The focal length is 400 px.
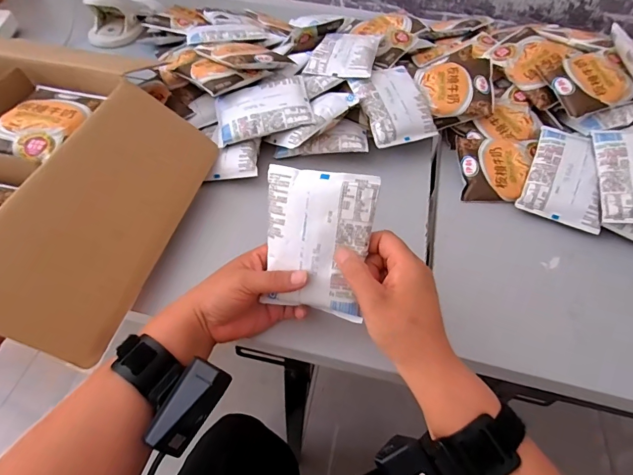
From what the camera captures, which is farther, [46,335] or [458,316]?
[458,316]

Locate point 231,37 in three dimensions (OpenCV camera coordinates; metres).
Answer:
(-0.130, -0.306, 0.606)

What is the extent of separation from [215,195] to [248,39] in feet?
0.917

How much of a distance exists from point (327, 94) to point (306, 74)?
0.049m

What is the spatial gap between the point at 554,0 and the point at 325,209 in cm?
103.9

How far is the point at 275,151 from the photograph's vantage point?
1.837 ft

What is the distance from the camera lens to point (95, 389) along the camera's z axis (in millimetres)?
302

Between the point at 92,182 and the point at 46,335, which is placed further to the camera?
the point at 92,182

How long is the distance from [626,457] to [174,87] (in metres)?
1.859

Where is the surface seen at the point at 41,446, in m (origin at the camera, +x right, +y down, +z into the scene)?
(-0.189, 0.144, 0.273)

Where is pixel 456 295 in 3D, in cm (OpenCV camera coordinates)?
(16.1, 6.7, 45.8)

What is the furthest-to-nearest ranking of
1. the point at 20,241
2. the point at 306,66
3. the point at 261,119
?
1. the point at 306,66
2. the point at 261,119
3. the point at 20,241

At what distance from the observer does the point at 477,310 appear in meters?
0.452

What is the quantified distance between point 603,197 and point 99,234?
1.875 ft

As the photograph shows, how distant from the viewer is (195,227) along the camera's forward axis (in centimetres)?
48.3

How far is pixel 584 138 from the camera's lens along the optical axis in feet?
1.751

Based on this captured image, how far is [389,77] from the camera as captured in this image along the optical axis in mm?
573

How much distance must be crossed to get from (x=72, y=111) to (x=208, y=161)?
0.154 metres

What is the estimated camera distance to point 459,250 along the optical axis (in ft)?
1.597

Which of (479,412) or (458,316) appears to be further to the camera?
(458,316)

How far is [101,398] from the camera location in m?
0.298

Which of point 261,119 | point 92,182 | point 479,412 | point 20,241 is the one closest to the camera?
point 479,412

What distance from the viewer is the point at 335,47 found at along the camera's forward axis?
23.16 inches
